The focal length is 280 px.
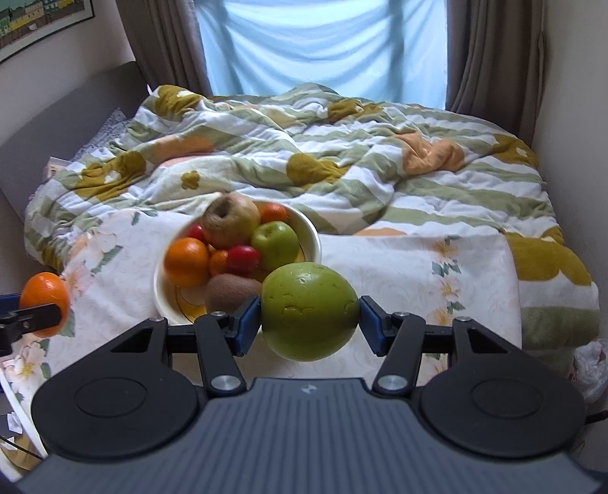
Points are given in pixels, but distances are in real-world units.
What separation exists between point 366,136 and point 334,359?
0.790 metres

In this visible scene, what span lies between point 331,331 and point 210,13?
1745mm

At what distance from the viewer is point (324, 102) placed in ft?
3.535

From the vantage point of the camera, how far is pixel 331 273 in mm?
130

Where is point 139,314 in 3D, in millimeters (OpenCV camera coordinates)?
(-208, 100, 298)

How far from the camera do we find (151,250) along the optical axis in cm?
37.6

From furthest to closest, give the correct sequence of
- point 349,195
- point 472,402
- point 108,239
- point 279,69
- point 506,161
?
point 279,69
point 506,161
point 349,195
point 108,239
point 472,402

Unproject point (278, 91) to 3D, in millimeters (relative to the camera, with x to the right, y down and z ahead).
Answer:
(-162, -797, 1444)

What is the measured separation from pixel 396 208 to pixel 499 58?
36.58 inches

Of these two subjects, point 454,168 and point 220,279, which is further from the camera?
point 454,168

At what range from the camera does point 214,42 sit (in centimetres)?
129.6

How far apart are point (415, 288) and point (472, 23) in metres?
1.171

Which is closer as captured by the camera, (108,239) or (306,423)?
(306,423)

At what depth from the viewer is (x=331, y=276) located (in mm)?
128

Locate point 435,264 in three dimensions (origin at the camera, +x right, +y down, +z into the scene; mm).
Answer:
(151, 36, 309)

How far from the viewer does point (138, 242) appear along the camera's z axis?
1.284ft

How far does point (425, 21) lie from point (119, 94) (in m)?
1.654

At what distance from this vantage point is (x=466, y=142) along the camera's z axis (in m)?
0.761

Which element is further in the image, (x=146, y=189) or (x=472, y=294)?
(x=146, y=189)

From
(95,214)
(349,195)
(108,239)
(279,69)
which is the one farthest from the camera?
(279,69)

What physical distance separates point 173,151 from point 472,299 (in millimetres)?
982

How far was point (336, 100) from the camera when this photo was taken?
1116mm

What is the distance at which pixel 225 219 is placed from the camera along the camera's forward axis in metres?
0.307
